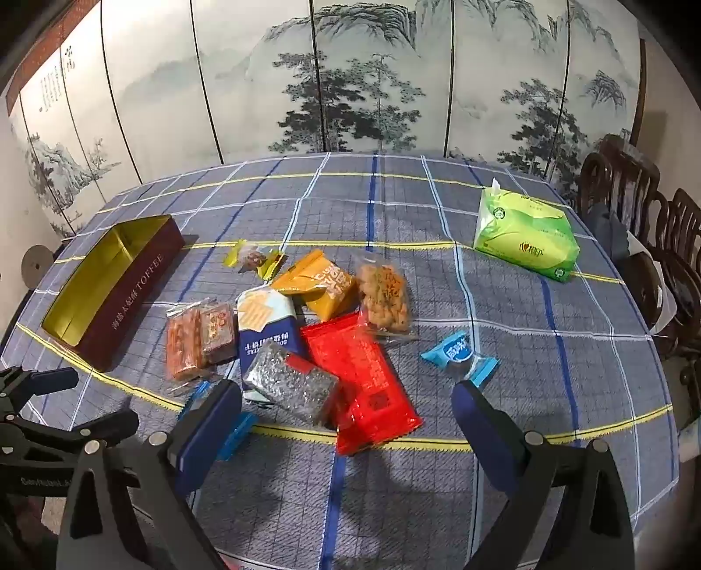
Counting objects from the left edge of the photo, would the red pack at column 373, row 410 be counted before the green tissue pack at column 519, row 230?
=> Yes
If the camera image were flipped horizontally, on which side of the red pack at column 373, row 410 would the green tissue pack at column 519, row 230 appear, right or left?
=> Left
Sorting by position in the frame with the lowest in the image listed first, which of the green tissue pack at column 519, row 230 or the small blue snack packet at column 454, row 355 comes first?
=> The small blue snack packet
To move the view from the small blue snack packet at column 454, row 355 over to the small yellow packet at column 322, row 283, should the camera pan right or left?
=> Left
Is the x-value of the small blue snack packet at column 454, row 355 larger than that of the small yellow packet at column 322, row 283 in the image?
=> Yes
